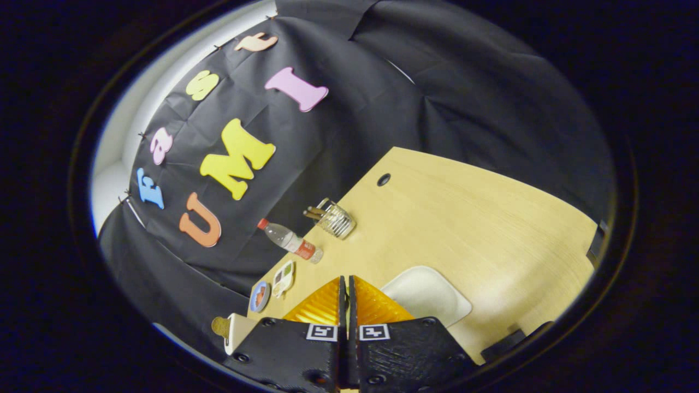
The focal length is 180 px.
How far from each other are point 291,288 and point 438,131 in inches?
40.84

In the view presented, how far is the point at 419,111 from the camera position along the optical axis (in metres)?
0.73

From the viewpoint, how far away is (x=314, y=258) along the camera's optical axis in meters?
0.50

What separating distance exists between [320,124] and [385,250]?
2.154 ft

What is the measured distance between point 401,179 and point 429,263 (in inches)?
12.77

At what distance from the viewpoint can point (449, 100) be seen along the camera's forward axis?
0.55 m

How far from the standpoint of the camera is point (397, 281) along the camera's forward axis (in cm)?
26.2

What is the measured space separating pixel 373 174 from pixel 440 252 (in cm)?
49.9

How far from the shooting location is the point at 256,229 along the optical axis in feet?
2.63

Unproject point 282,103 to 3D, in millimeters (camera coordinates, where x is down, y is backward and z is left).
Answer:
(-493, -625, 325)

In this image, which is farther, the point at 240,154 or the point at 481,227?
the point at 240,154

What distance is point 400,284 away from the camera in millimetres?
253

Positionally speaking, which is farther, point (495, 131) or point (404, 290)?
point (495, 131)

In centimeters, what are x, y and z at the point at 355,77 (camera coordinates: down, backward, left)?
(-64.5, -61.4, -0.3)

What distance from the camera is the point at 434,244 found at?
0.897 ft

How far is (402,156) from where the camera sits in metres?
0.62

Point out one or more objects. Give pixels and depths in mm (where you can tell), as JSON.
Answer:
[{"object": "white tray", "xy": [431, 297], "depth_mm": 193}, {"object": "plastic water bottle", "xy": [289, 240]}, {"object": "wire-glass holder", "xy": [336, 219]}, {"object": "wooden table", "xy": [469, 218], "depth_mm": 251}, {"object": "printed card", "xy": [322, 333]}, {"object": "small round dish", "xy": [259, 296], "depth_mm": 594}]

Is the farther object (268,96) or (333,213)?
(268,96)
